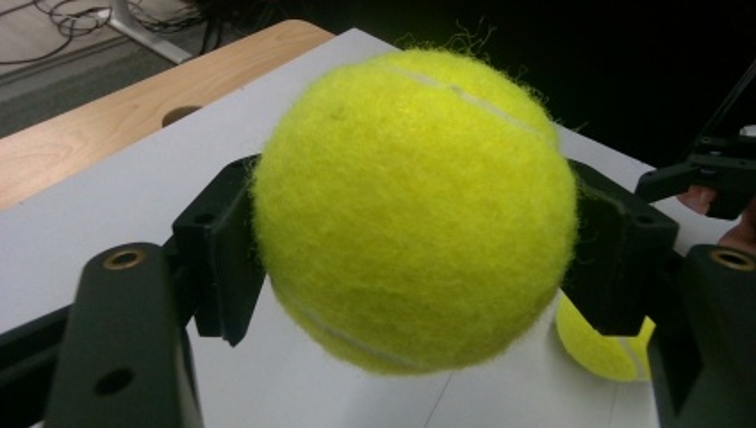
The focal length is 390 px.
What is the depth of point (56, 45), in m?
1.49
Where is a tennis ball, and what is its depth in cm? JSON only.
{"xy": [412, 182], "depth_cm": 6.4}
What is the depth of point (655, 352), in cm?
7.6
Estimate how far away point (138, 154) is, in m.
0.31
